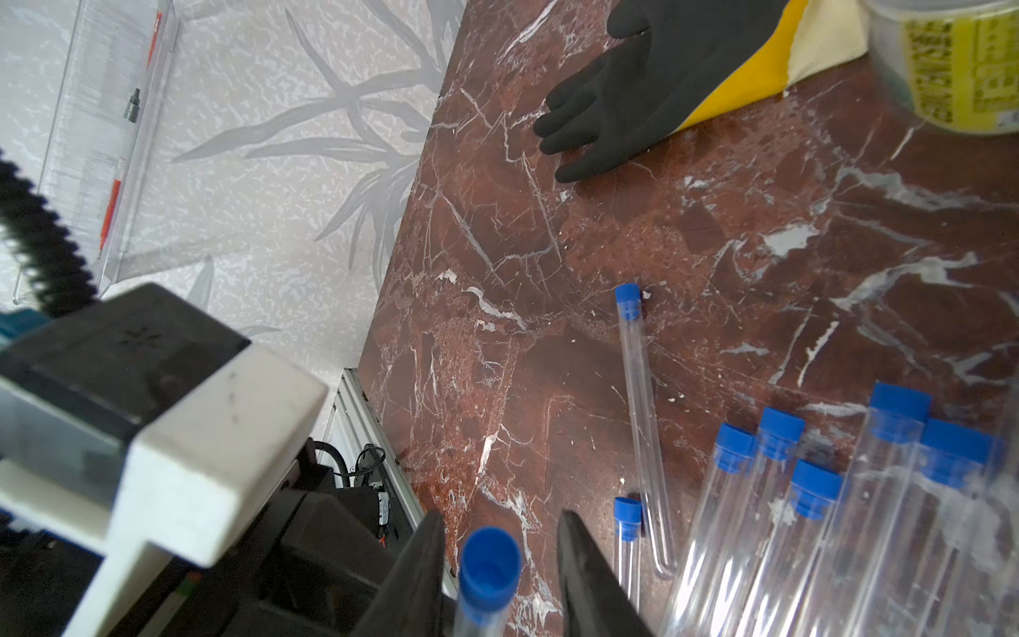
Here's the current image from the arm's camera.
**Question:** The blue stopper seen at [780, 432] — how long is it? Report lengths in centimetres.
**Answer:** 2.0 centimetres

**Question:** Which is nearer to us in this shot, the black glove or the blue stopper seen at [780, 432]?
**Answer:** the blue stopper

